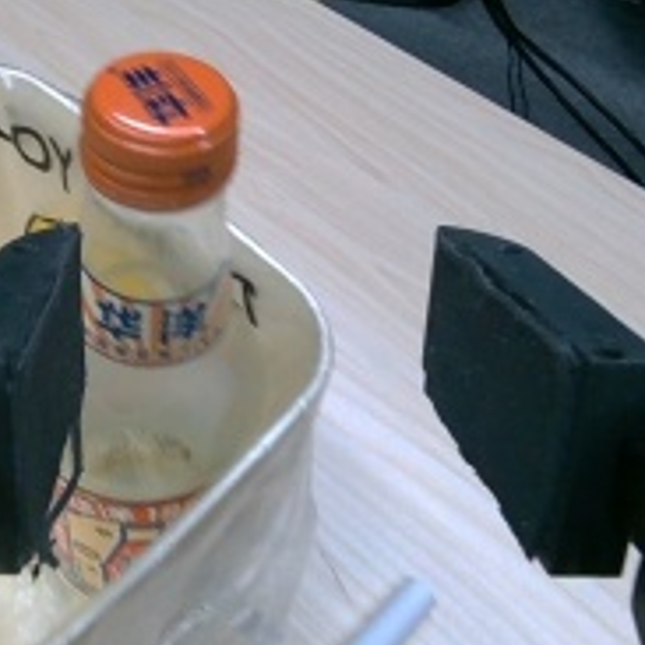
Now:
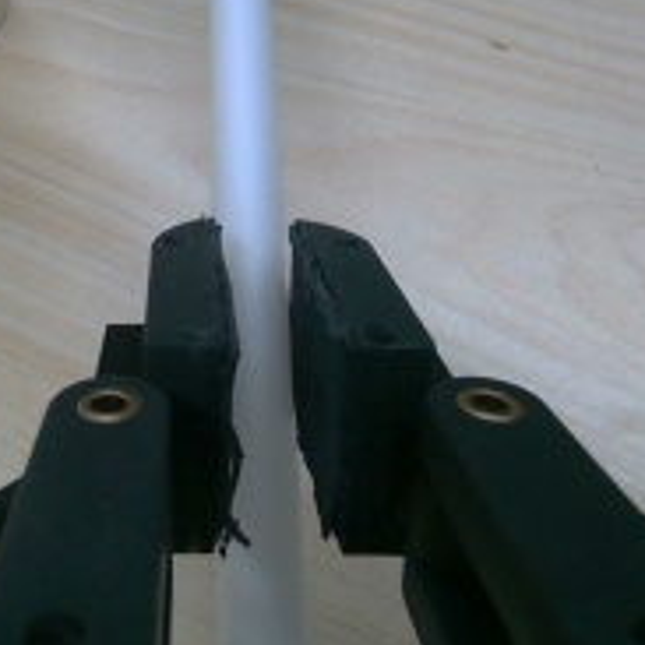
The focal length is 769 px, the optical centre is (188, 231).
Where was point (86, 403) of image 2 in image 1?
on the gripper
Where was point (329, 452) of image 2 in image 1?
on the gripper
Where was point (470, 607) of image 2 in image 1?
on the gripper
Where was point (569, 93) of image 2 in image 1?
out of view
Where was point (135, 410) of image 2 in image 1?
on the gripper
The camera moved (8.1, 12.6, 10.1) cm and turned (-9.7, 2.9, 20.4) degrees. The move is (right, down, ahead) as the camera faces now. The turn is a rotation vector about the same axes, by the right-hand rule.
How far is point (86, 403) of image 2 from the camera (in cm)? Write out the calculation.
Match in image 1: it moves with the camera, so can't triangulate
Depth ≈ 7.1 cm
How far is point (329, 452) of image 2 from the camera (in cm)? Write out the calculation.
Match in image 1: it moves with the camera, so can't triangulate
Depth ≈ 8.0 cm
